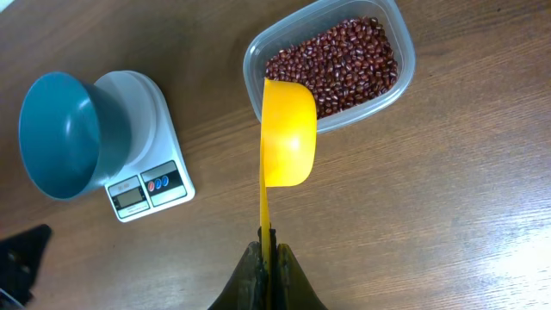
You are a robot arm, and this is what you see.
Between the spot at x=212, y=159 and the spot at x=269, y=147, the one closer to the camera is the spot at x=269, y=147.
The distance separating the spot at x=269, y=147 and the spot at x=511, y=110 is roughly 11.6 in.
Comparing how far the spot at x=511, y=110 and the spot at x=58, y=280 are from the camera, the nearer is the spot at x=511, y=110.
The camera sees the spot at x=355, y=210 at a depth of 13.3 in.
